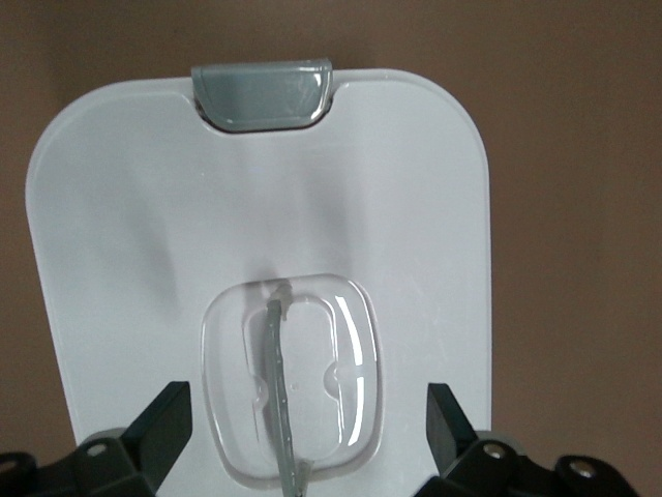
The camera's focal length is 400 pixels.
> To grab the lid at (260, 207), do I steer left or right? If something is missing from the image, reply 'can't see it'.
Looks like left.
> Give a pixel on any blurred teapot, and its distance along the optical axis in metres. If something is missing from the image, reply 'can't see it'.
can't see it
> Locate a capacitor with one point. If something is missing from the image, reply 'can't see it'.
can't see it
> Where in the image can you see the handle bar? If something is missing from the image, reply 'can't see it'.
(277, 384)
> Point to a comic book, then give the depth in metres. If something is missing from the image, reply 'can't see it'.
can't see it
